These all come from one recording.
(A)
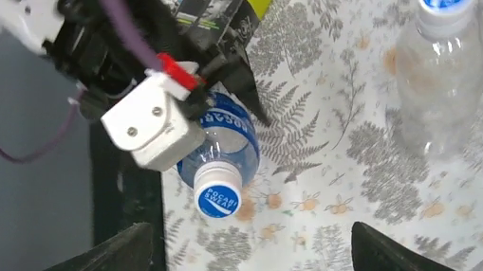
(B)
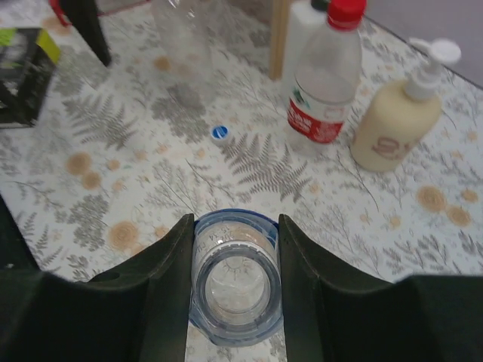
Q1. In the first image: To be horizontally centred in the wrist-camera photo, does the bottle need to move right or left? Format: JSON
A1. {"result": "left"}

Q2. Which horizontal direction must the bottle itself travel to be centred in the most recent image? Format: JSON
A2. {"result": "left"}

